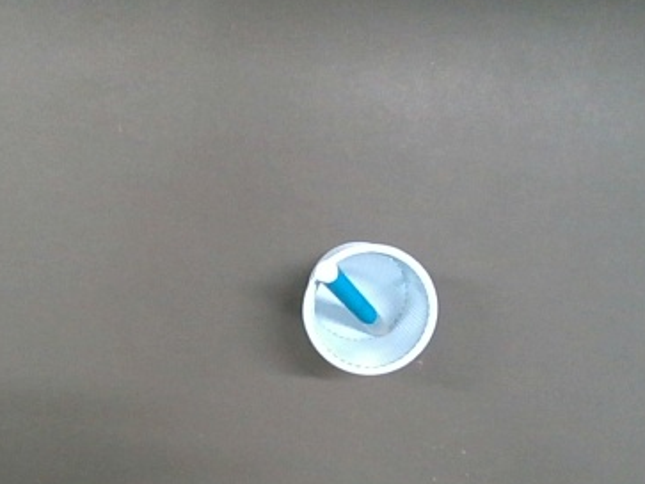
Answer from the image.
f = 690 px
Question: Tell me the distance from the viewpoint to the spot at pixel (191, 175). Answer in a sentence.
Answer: It's about 21.9 inches away.

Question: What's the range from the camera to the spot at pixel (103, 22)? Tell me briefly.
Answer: 21.5 inches from the camera.

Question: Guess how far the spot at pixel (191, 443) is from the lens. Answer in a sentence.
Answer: That's 22.3 inches.

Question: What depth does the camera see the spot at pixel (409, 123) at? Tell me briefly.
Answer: Depth: 22.2 inches.

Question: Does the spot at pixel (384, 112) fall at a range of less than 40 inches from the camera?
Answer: yes

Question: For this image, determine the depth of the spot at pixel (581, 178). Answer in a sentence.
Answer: It's roughly 22.6 inches from the lens.

